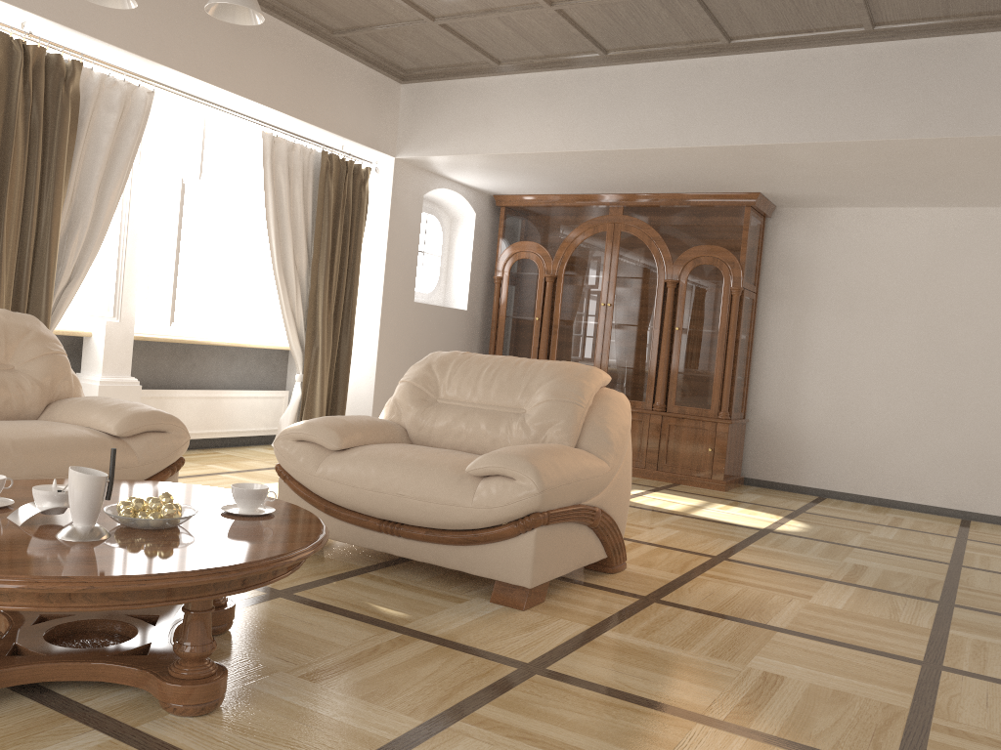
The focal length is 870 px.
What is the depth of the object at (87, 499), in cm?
204.7
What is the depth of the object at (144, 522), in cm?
222.0
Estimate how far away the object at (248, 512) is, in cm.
247.8
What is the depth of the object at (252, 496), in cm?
247.4
